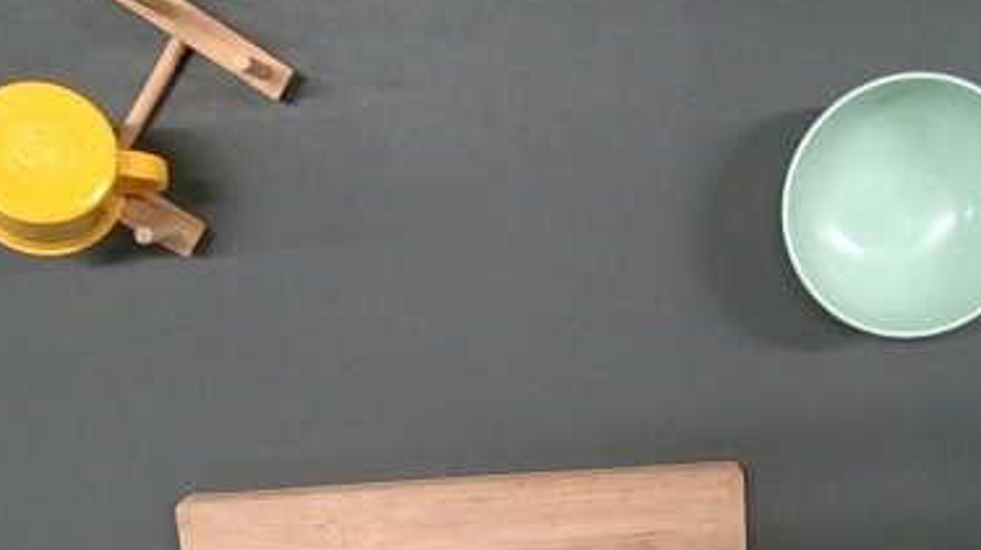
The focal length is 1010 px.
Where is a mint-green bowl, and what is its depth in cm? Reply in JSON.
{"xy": [911, 194], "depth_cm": 55.7}
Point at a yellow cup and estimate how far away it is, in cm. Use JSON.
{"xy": [48, 181], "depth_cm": 46.2}
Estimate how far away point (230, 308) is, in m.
0.580
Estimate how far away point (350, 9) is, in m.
0.550
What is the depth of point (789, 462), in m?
0.597
